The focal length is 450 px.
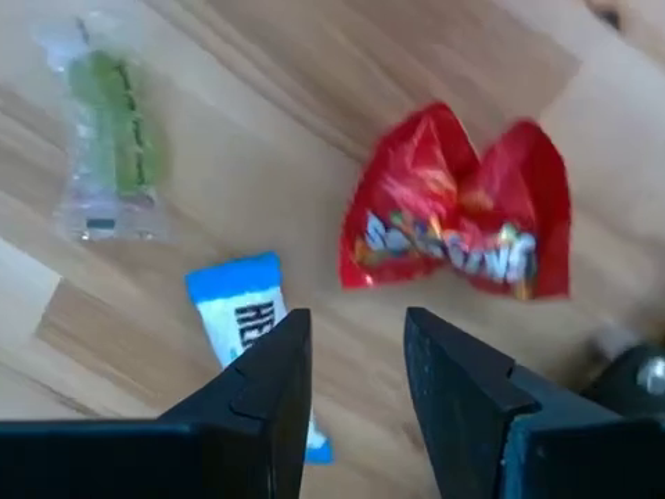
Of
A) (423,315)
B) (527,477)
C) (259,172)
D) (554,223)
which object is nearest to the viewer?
(527,477)

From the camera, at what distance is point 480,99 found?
0.15 metres

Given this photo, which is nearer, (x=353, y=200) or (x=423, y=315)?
(x=423, y=315)

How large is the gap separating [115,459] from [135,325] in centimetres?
15.8

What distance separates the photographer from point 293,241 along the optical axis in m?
0.17

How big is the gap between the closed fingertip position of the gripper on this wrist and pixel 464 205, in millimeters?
56

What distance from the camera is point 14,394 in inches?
7.52

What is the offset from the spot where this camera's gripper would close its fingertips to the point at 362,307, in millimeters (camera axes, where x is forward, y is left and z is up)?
(61, -3, -3)

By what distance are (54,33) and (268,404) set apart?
15.5 cm

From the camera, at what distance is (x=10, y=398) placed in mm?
192

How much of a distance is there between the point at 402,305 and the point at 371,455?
69mm

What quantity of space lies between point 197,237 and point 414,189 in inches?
3.23

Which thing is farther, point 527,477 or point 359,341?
point 359,341

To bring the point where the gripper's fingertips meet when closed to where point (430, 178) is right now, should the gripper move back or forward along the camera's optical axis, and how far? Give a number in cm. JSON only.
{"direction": "forward", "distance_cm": 3.1}

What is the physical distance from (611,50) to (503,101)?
3.5cm

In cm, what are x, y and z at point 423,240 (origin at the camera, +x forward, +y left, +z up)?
(14.2, -2.8, 0.3)

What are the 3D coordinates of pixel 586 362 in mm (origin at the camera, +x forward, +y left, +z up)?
(172, -97, -43)

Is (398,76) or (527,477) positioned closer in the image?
(527,477)

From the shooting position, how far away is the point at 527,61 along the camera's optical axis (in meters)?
0.14

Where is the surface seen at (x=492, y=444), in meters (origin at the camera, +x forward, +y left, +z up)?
(0.064, -0.023, -0.028)

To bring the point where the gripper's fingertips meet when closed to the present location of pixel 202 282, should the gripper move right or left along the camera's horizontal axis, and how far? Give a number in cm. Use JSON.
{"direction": "left", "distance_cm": 5.5}

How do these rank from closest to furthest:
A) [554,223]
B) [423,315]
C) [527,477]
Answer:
[527,477], [423,315], [554,223]

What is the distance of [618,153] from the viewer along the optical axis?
5.91 inches

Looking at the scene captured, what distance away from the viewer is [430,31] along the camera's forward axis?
5.63 inches

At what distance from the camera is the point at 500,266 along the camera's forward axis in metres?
0.14

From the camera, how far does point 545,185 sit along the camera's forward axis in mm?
138

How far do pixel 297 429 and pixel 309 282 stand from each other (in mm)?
92
